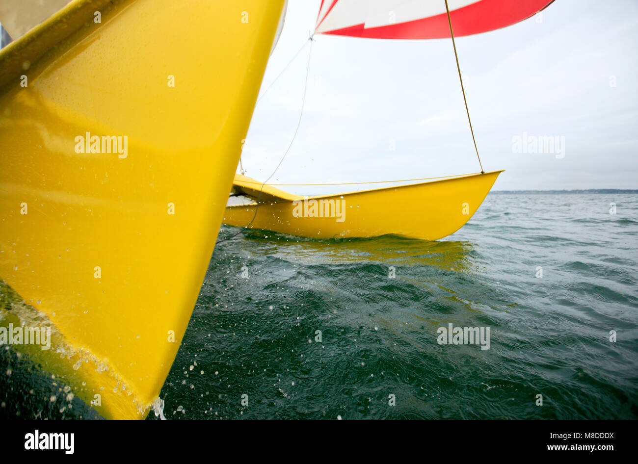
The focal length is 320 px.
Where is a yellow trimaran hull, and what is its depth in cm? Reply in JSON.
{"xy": [365, 209], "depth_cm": 331.7}
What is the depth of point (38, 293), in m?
1.42
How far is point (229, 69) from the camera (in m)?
1.26
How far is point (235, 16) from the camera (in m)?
1.26
